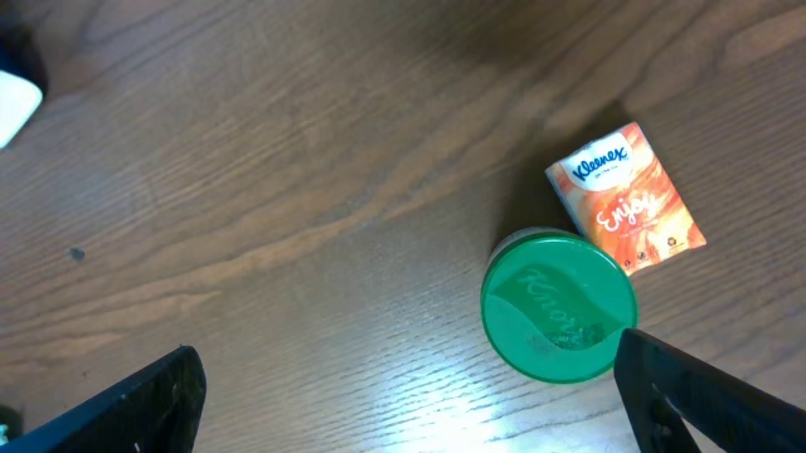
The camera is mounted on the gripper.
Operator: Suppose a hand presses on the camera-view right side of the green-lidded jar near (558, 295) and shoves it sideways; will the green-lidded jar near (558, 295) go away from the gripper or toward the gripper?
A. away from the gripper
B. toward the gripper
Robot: B.
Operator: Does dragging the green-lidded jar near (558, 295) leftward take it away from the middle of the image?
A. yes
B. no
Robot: B.
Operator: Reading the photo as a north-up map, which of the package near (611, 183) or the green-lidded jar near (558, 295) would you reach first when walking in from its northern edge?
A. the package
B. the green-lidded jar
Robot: A.
